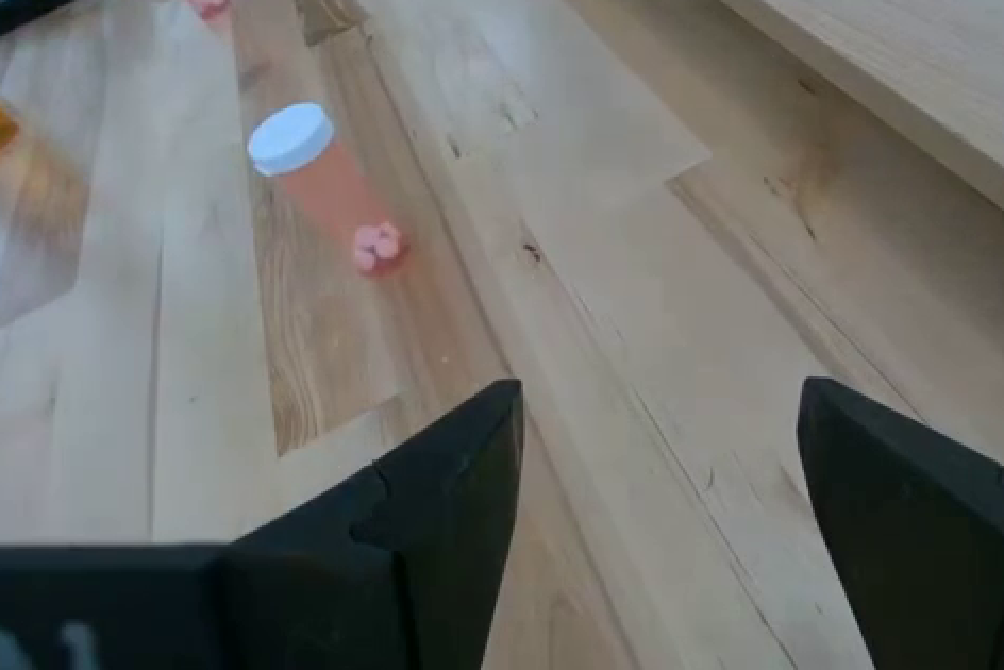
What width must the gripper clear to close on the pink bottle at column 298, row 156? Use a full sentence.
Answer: A gripper closing on the pink bottle at column 298, row 156 needs an opening of about 2.4 cm.
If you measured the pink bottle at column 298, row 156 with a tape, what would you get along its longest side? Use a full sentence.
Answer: The estimated length of the pink bottle at column 298, row 156 is 6.7 cm.
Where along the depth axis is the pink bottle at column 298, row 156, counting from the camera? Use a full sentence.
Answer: Along the camera's viewing axis, the pink bottle at column 298, row 156 is 21.6 cm out.
